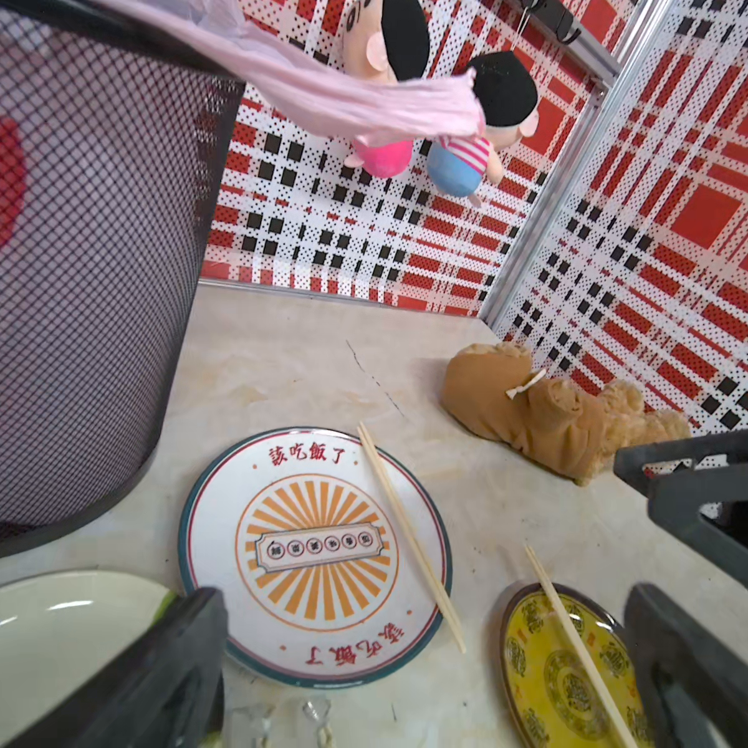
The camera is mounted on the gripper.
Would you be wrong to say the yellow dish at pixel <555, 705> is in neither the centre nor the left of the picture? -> No
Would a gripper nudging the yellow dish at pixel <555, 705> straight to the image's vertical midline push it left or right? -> Left
